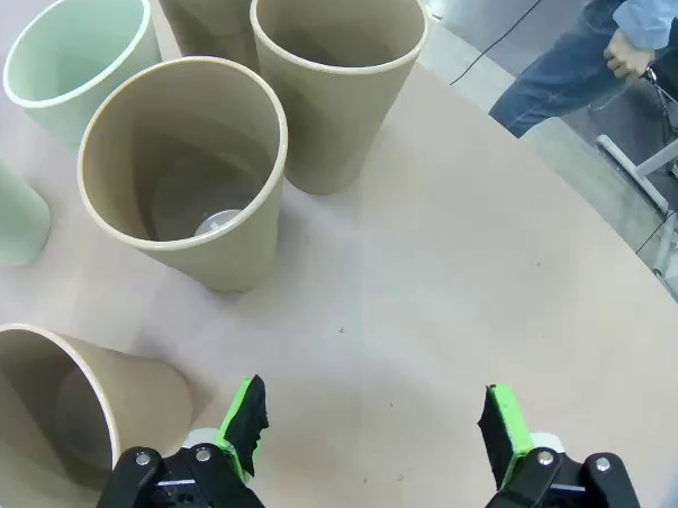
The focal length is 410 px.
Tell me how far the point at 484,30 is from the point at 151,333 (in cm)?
196.6

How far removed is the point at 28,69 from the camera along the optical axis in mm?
162

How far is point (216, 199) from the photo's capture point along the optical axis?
30.2 cm

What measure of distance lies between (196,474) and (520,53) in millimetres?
2070

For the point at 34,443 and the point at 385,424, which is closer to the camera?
the point at 34,443

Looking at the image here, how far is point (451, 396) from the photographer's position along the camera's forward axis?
288 mm

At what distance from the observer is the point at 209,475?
0.081 m

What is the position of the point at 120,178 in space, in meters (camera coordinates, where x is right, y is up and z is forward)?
(-0.108, 0.038, 0.176)

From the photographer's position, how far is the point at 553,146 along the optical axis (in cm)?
149.9

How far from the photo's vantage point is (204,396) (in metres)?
0.269

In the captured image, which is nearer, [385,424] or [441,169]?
[385,424]

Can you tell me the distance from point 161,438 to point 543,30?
2.332m

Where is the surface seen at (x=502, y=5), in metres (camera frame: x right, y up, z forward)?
(0.858, 1.332, 1.725)

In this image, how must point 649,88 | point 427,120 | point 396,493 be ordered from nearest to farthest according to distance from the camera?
point 396,493 < point 427,120 < point 649,88

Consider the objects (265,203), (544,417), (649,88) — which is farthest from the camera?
(649,88)

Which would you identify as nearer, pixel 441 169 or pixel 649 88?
pixel 441 169

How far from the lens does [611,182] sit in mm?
1502

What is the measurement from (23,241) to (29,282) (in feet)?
0.146

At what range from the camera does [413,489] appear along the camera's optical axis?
26.6cm

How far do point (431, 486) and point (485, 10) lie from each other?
6.960ft

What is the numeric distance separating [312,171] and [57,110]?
0.555 feet

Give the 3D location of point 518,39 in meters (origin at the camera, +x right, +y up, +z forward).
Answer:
(0.888, 1.073, 1.662)

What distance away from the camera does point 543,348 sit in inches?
12.02
